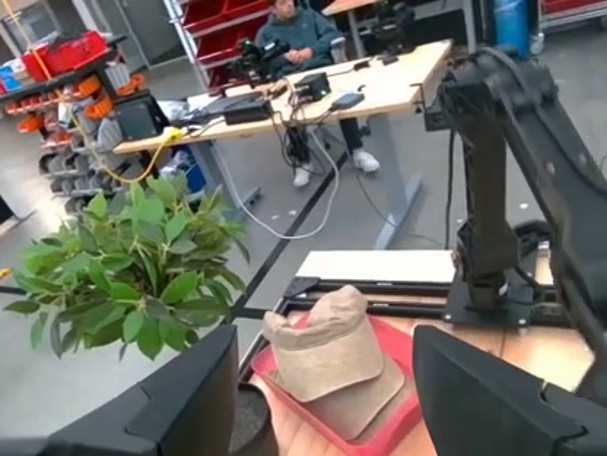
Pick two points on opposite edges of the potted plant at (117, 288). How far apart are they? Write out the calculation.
Real span ≈ 21.3 cm
Edges: (49, 339), (222, 213)
Span in the image = √((222 − 49)² + (339 − 213)²) = 214 px
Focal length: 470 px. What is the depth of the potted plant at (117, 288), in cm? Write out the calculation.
Distance from the camera = focal length × real span ÷ span in the image = 470 × 21.3 ÷ 214 = 46.8 cm
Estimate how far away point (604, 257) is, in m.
0.335
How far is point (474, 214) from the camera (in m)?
0.608
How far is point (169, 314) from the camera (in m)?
0.454
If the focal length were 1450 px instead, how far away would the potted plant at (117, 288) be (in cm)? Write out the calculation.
Distance from the camera = focal length × real span ÷ span in the image = 1450 × 21.3 ÷ 214 = 144.3 cm
